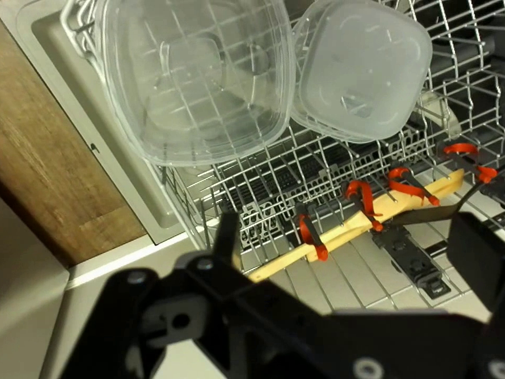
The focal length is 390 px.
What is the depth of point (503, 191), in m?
0.66
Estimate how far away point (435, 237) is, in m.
0.63
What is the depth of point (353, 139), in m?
0.48
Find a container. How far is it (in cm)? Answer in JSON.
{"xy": [199, 69], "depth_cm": 46.7}
